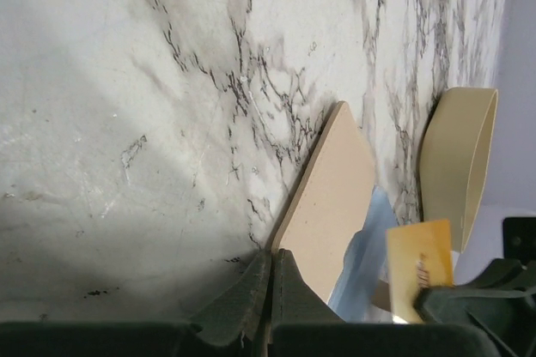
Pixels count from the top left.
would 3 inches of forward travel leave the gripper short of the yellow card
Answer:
No
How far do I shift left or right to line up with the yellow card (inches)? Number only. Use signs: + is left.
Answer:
-3.2
